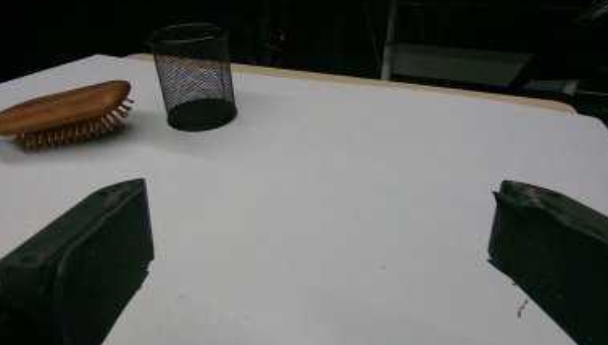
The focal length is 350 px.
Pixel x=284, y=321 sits 191 mm from the camera.
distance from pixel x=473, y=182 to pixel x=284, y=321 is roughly 199 mm
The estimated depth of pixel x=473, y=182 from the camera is 298 mm.
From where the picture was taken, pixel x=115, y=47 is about 1419 mm away.
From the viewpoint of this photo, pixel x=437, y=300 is 202 mm away.
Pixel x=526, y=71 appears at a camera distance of 676 mm.
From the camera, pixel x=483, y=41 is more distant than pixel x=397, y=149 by 1295 mm.
